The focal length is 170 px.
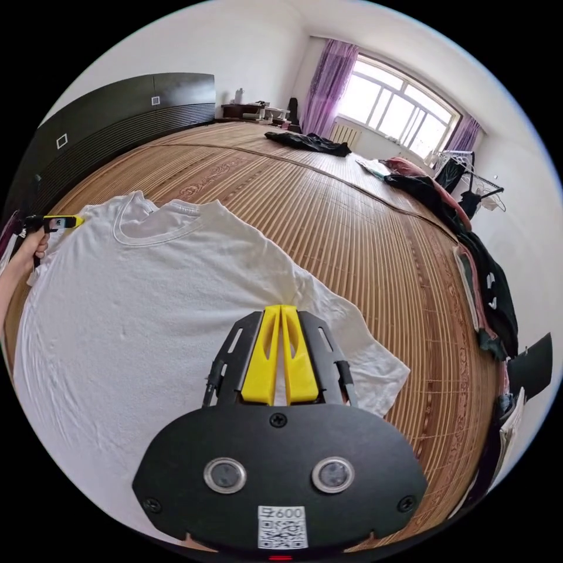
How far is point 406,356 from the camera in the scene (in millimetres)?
188

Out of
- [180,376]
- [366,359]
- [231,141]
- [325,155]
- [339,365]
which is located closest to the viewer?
[339,365]

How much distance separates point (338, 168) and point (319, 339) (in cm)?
68.5

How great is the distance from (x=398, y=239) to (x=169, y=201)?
1.652 feet

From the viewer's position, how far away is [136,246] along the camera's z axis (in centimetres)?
18.1

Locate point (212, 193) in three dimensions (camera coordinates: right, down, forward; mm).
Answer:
(-126, -183, 274)

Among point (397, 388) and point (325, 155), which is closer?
point (397, 388)

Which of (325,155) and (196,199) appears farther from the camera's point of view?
(325,155)

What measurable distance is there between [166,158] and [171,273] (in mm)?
483

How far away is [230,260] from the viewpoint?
0.639ft

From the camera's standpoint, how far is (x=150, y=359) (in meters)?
0.124

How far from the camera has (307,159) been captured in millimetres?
485

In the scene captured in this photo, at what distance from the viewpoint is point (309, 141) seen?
0.602 meters

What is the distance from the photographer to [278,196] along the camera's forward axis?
1.006 feet

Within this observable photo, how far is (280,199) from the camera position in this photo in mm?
300

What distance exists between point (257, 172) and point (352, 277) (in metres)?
0.334

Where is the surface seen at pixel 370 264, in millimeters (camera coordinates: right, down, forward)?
(161, -42, 262)

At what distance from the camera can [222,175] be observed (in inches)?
12.51

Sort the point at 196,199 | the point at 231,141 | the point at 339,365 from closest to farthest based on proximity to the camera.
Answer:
the point at 339,365, the point at 196,199, the point at 231,141

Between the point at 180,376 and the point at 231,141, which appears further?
the point at 231,141

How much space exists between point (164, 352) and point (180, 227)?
0.556 ft

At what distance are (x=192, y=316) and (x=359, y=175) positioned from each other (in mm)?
752

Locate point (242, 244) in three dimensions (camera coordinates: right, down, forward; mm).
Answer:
(-46, -57, 207)
